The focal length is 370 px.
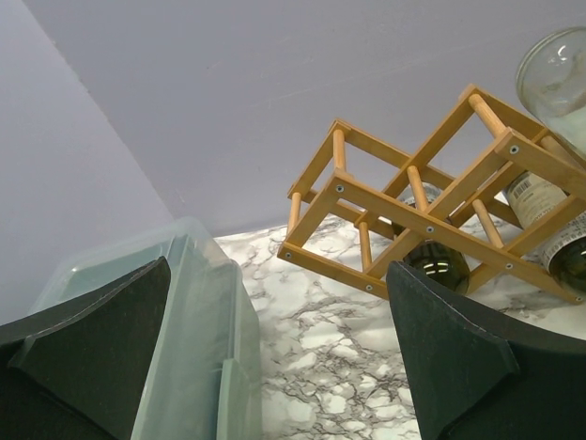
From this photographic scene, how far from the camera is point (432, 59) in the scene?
0.519m

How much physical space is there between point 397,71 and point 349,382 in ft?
1.410

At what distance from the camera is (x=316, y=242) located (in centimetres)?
65.2

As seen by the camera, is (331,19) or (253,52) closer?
(331,19)

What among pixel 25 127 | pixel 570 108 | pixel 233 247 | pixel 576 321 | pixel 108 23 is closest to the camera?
pixel 570 108

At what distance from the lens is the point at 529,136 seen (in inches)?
16.66

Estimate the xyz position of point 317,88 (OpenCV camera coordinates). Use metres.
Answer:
(0.038, -0.201, 0.564)

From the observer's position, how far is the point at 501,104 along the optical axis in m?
0.403

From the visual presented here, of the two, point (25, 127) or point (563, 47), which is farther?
point (25, 127)

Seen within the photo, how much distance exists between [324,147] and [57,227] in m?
0.379

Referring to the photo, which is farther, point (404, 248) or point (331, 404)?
point (331, 404)

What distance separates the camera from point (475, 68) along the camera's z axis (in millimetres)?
518

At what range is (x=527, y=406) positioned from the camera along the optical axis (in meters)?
0.062

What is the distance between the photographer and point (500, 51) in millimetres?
501

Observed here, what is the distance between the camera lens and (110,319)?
0.330 feet

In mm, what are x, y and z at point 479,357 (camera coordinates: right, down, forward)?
(40, 29, 77)

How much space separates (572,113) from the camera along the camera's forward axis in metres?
0.338

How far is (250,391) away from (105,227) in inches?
14.20

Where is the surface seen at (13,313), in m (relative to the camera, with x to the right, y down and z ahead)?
(-0.326, 0.109, 0.424)

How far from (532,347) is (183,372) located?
0.293 m

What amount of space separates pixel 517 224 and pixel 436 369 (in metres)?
0.472

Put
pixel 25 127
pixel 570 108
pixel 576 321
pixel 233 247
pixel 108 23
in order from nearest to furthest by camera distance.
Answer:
pixel 570 108 < pixel 576 321 < pixel 25 127 < pixel 108 23 < pixel 233 247

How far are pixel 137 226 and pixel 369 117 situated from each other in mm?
439
